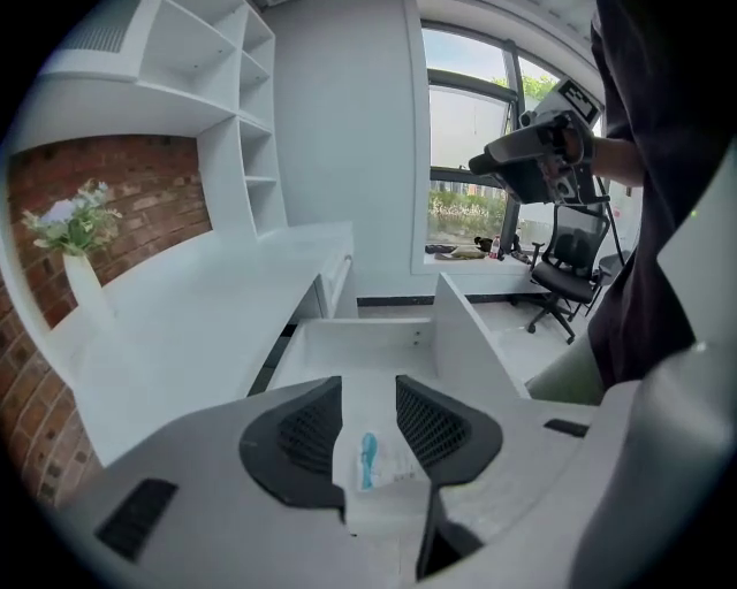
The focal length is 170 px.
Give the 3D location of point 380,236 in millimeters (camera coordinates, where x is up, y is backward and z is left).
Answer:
(391, -1207, -72)

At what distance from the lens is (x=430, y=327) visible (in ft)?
1.24

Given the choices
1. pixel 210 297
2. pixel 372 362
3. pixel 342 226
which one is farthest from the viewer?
pixel 342 226

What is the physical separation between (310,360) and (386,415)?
0.20 m

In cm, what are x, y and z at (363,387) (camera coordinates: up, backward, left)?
(-19.6, -32.6, 1.4)

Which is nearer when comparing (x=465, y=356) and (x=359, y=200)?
(x=465, y=356)

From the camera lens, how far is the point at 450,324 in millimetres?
293

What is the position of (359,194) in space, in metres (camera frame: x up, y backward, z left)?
(0.638, -1.066, 0.070)

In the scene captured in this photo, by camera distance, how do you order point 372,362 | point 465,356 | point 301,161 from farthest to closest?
point 301,161 → point 372,362 → point 465,356

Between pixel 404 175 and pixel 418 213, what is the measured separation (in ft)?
0.89

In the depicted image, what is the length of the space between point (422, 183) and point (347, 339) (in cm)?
111.5

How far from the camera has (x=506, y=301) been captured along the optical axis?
4.719 feet

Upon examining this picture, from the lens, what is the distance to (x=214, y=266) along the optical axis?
40.4 centimetres

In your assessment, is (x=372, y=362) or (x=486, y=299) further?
(x=486, y=299)

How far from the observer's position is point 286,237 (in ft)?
2.15

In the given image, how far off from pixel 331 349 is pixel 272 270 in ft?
0.75

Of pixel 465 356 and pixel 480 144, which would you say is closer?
pixel 465 356

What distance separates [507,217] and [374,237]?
128.6 centimetres

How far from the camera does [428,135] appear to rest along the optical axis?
2.840 feet

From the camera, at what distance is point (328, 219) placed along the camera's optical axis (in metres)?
1.14

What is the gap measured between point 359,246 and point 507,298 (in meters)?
1.46

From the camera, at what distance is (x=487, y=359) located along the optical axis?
0.584 ft

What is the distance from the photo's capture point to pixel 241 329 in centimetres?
19.4
